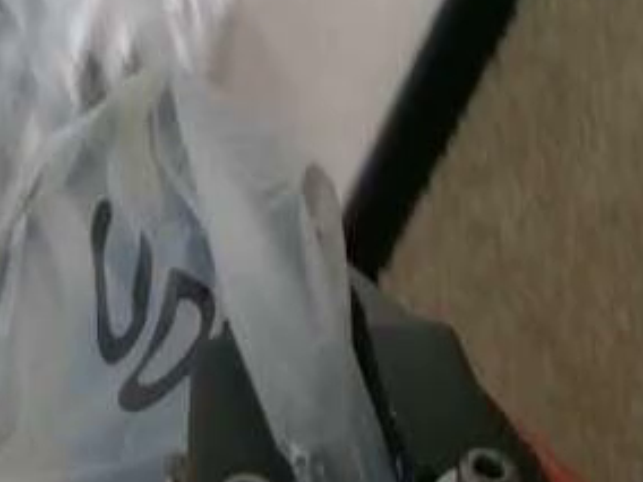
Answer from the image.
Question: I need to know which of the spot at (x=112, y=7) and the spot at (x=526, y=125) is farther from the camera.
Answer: Checking the spot at (x=112, y=7) against the spot at (x=526, y=125), the farther from the camera turns out to be the spot at (x=526, y=125).

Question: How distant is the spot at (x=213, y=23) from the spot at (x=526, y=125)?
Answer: The actual distance between the spot at (x=526, y=125) and the spot at (x=213, y=23) is close to 20.6cm.

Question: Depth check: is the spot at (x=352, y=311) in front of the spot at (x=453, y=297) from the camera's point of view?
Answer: yes

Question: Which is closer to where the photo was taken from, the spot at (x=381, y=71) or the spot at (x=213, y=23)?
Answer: For the spot at (x=381, y=71) versus the spot at (x=213, y=23), closer to the camera is the spot at (x=213, y=23).

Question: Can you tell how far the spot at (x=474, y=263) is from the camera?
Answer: The distance between the lens and the spot at (x=474, y=263) is 47.6cm.

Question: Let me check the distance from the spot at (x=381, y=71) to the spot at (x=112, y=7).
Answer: Between the spot at (x=381, y=71) and the spot at (x=112, y=7), the distance is 18.5cm.

